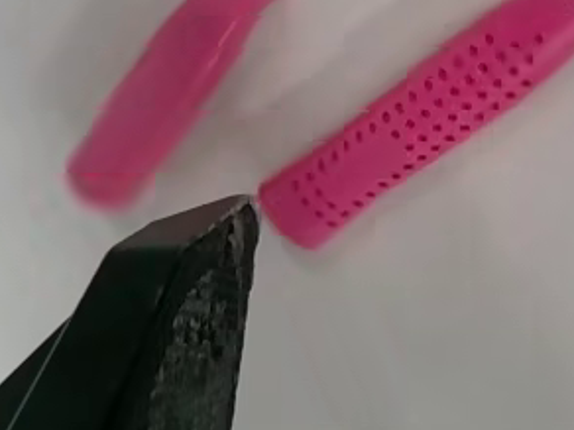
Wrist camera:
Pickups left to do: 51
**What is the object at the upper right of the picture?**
It looks like a pink handle or grip covered in small dark dimples.

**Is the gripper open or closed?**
It's not clear from this view whether the gripper is open or closed.

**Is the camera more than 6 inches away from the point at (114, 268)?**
No

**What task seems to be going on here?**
Possibly reaching for an item

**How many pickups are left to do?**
There are 51 pickups left to do.

